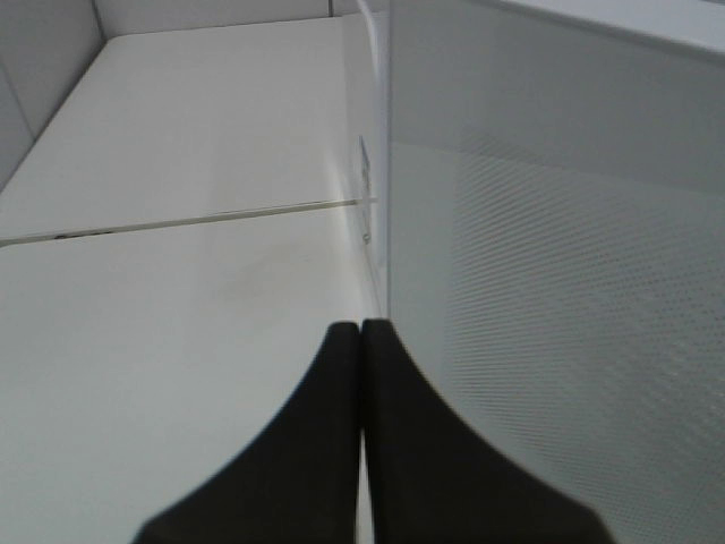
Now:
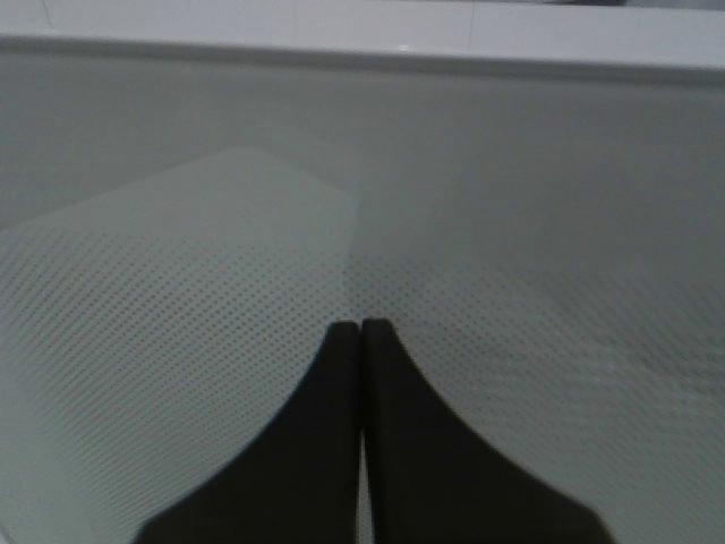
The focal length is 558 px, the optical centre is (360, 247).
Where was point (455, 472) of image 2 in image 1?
on the gripper
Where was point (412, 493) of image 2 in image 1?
on the gripper
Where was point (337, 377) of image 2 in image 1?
on the gripper
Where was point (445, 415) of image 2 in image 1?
on the gripper
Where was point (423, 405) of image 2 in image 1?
on the gripper
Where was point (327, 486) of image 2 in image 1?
on the gripper
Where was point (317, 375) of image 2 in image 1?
on the gripper
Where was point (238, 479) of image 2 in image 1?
on the gripper
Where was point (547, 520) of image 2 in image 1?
on the gripper
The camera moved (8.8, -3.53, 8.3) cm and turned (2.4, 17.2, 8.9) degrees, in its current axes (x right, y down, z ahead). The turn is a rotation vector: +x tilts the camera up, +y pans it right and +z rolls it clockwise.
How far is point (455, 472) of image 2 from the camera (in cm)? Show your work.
In image 1: it moves with the camera, so can't triangulate
Depth: about 6.5 cm
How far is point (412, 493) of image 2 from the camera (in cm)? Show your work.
In image 1: it moves with the camera, so can't triangulate
Depth: about 6.2 cm
